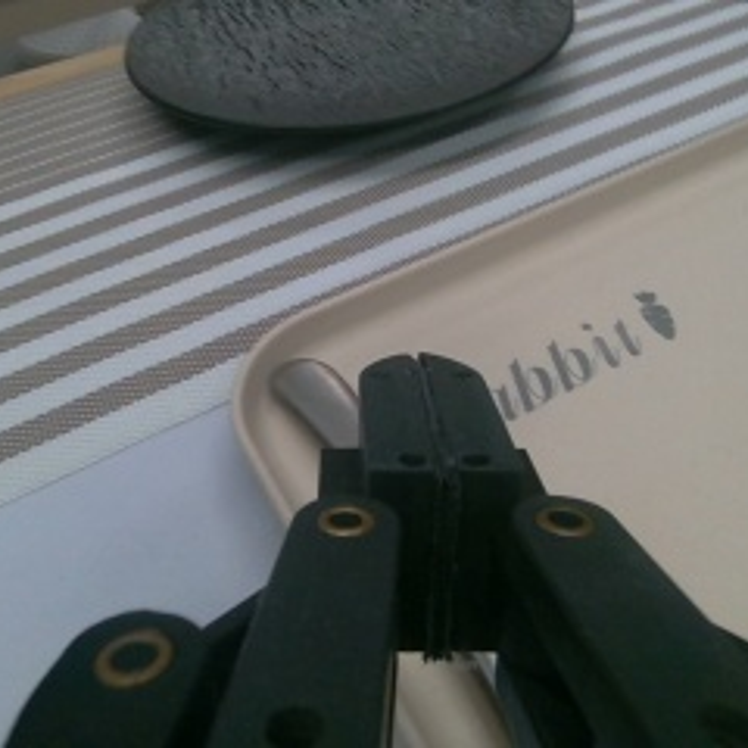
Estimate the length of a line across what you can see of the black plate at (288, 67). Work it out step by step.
True size ≈ 17.9 cm
Opposite edges: (126, 65), (540, 65)
Size in pixels = 540 - 126 = 414 px
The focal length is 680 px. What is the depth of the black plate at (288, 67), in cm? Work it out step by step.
Depth = focal length × true size / size in pixels = 680 × 17.9 / 414 = 29.4 cm
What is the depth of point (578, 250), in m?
0.22
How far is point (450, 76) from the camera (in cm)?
29.5
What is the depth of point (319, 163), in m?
0.27
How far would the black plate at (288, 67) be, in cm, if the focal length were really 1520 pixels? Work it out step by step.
Depth = focal length × true size / size in pixels = 1520 × 17.9 / 414 = 65.7 cm
